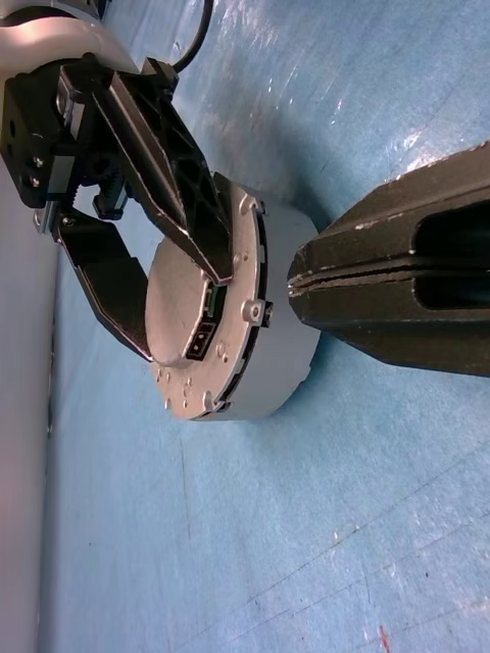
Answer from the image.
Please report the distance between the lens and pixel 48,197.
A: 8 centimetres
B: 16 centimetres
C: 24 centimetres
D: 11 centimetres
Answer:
B
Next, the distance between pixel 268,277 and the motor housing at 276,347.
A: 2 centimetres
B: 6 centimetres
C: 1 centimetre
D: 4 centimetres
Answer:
A
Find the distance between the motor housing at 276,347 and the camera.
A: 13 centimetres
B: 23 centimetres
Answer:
A
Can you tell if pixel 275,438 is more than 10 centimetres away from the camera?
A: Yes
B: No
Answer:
A
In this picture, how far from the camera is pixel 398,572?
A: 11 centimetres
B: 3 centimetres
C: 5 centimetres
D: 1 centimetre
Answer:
A
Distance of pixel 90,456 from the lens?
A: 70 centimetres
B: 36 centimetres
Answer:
B
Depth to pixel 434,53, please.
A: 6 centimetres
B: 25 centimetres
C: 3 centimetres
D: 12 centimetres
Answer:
D
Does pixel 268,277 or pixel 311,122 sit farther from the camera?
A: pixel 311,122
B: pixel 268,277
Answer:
A
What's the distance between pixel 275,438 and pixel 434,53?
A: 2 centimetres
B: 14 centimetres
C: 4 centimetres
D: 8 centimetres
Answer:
B
